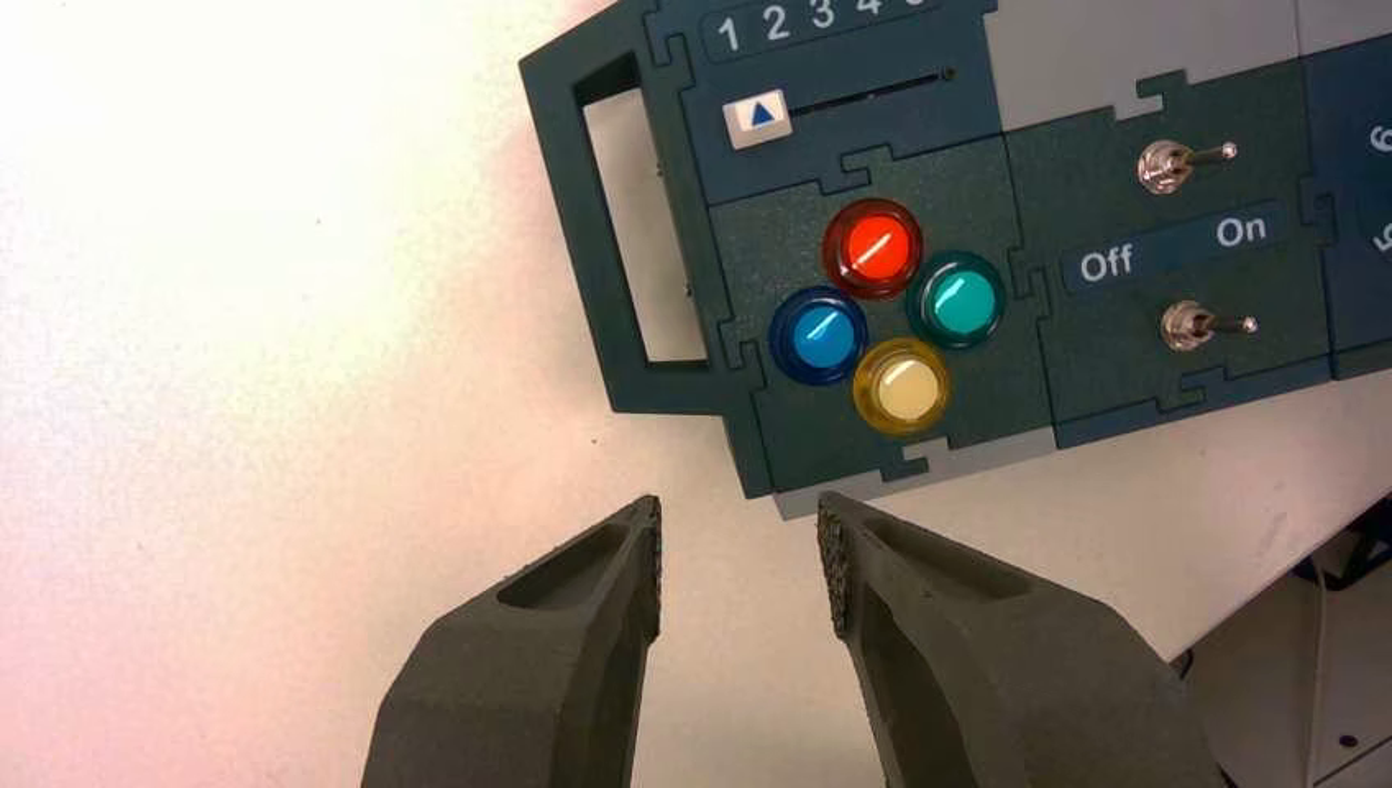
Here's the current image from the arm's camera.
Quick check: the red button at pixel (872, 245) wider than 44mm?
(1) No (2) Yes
(1) No
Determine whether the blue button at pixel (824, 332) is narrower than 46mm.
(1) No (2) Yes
(2) Yes
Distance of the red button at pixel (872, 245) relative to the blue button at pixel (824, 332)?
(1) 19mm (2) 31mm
(2) 31mm
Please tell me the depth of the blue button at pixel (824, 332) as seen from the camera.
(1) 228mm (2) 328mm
(1) 228mm
